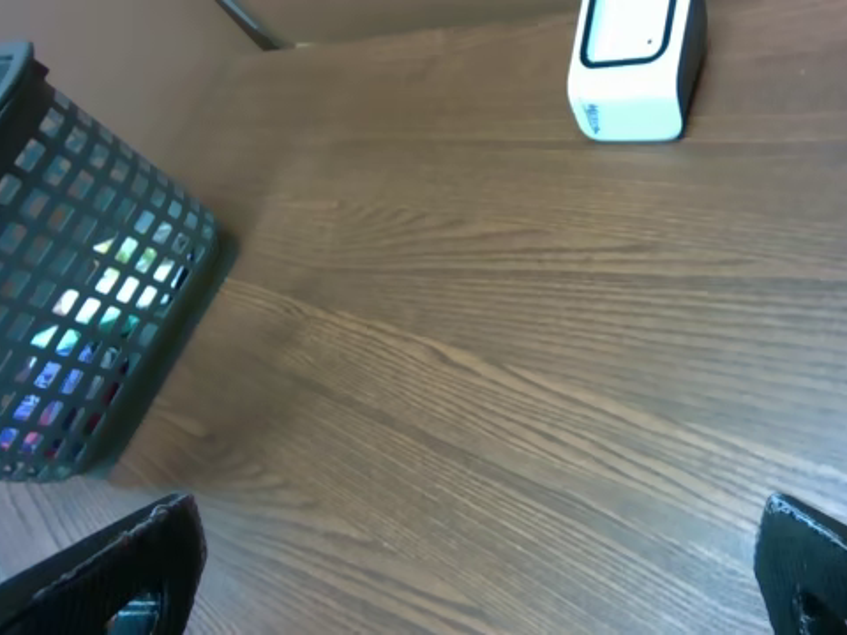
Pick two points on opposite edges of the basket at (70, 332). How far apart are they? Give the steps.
Real size ≈ 37.7 cm
Endpoints: (70, 99), (70, 475)
Size in pixels = 475 - 99 = 376 px
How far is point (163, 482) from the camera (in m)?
0.601
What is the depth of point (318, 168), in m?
0.706
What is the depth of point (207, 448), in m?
0.589
